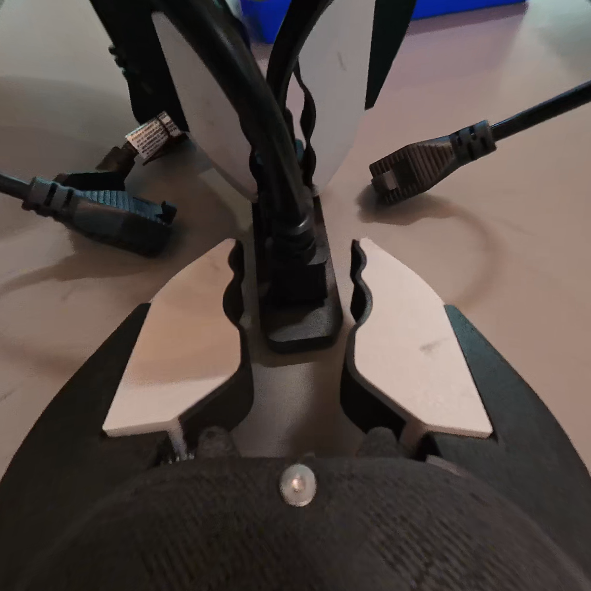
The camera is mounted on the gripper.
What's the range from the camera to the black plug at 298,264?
121 mm
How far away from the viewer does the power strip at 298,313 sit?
147 mm
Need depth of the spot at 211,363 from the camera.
76 mm
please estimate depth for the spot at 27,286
185 mm
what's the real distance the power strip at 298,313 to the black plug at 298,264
33 mm
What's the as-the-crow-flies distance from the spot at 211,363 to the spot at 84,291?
147 mm
